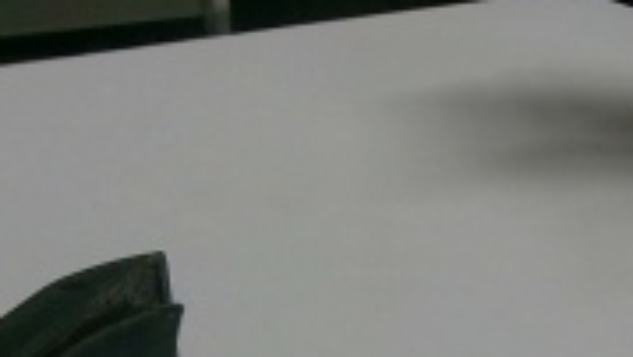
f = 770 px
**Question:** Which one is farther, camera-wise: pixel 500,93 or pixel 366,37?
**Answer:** pixel 366,37

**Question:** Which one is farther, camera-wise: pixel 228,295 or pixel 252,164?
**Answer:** pixel 252,164

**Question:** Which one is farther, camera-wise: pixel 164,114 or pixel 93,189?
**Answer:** pixel 164,114

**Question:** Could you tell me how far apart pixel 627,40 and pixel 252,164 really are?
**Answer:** around 0.381 m

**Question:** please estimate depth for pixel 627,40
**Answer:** around 0.597 m

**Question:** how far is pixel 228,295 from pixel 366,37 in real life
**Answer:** around 0.330 m

